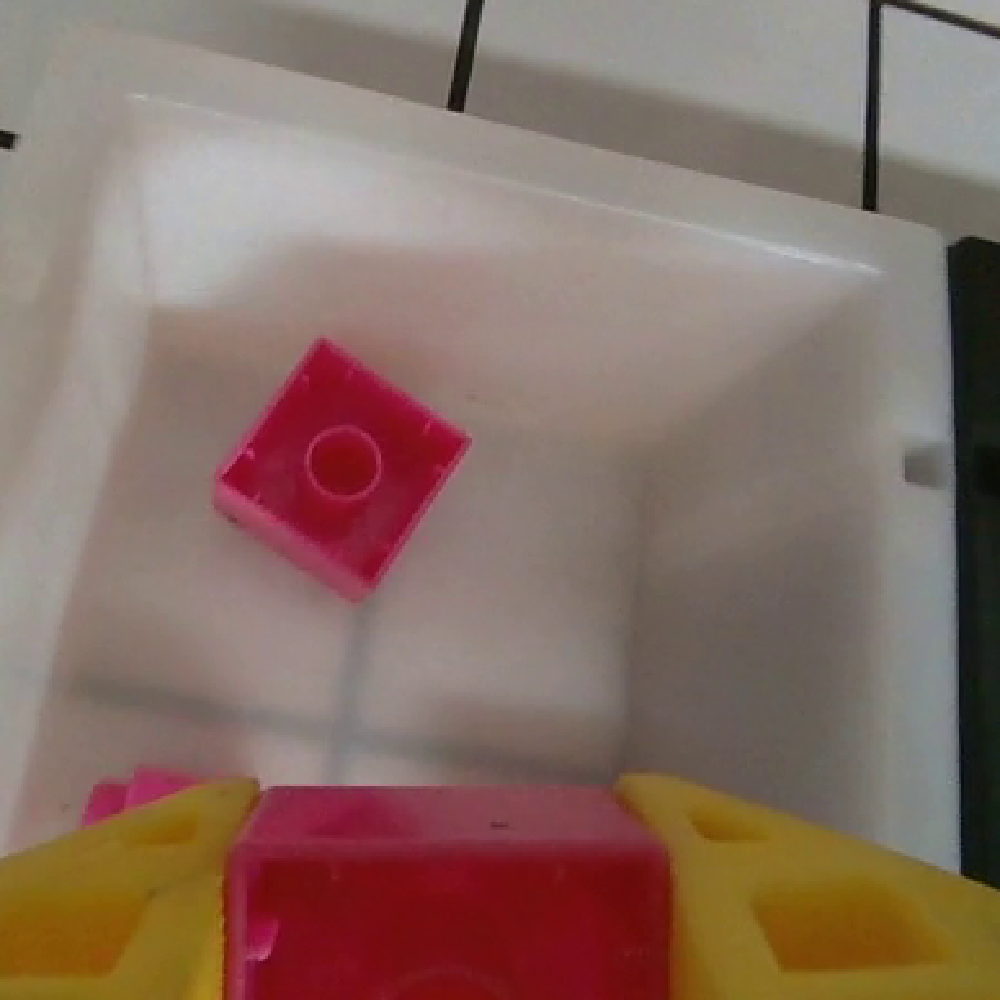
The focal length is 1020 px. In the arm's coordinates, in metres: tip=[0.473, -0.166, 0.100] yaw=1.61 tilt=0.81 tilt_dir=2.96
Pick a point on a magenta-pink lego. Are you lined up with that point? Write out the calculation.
Magenta-pink lego: pixel (449, 880)
Spot straight below the gripper: (433, 830)
Offset right in the image: about -0.004 m
Offset up in the image: about -0.003 m
Image right, in the arm's axes = (cos(yaw), sin(yaw)) = (cos(1.61), sin(1.61)) = (-0.039, 0.999)
Image up, in the arm's axes = (-sin(yaw), cos(yaw)) = (-0.999, -0.039)
Move = offset right * image right + offset up * image up = -0.004 * (-0.039, 0.999) + (-0.003) * (-0.999, -0.039) = (0.003, -0.004) m
New position = tip + move = (0.473, -0.166) + (0.003, -0.004) = (0.476, -0.170) m
Length of the move = sqrt(0.003^2 + (-0.004)^2) = 0.005 m
Lined up (within 0.02 m)? 0.005 < 0.02, so yes
